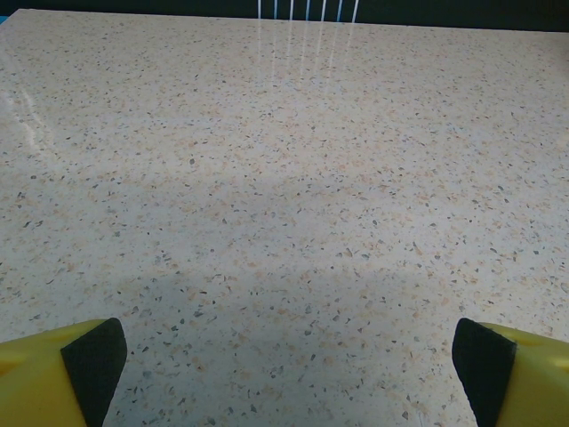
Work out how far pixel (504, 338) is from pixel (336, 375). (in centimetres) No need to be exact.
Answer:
9
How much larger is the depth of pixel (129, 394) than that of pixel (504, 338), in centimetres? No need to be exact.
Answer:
7
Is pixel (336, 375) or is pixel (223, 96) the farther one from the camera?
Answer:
pixel (223, 96)
